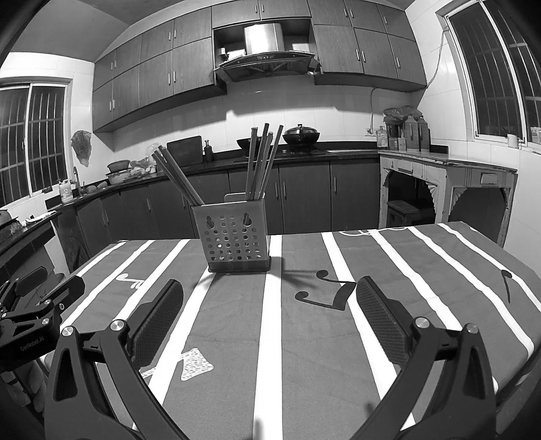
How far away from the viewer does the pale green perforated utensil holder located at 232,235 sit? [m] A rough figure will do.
0.38m
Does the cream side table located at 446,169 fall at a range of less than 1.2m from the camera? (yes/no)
yes
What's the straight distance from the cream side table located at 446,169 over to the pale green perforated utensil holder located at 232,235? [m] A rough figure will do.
0.90m
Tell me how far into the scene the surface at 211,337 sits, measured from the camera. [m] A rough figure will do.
0.25m
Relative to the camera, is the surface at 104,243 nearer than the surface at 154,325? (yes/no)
no
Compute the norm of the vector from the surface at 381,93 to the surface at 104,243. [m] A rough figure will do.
3.12m
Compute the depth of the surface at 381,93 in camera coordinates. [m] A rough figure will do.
1.70m
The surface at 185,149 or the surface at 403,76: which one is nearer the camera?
the surface at 403,76
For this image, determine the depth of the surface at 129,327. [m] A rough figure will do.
0.06m
